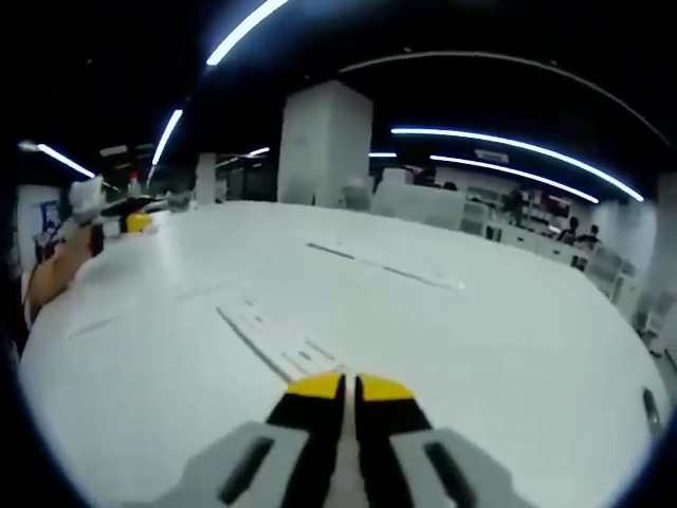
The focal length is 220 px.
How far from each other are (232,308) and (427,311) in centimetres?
19.7

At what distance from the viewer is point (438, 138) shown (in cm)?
370.9

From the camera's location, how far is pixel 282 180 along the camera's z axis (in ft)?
11.13

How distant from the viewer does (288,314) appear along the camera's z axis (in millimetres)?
196

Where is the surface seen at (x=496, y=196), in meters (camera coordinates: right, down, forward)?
(2.926, -1.446, 3.445)

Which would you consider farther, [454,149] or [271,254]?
[454,149]

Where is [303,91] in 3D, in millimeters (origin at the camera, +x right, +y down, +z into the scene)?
(-714, -2923, 2705)

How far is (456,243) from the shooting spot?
57.1 centimetres

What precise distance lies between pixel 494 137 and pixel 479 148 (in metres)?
0.50

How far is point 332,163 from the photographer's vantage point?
9.738 feet

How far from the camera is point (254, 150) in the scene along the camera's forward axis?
13.985 ft

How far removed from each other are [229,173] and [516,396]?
5.83 meters

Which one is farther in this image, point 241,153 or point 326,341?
point 241,153

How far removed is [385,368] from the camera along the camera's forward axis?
0.464ft

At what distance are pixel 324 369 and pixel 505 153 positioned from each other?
16.098 ft

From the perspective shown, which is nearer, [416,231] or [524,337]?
[524,337]

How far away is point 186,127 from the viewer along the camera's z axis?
2848mm

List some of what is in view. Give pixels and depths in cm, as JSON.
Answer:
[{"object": "socket holder cover", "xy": [276, 341], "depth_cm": 15.9}]
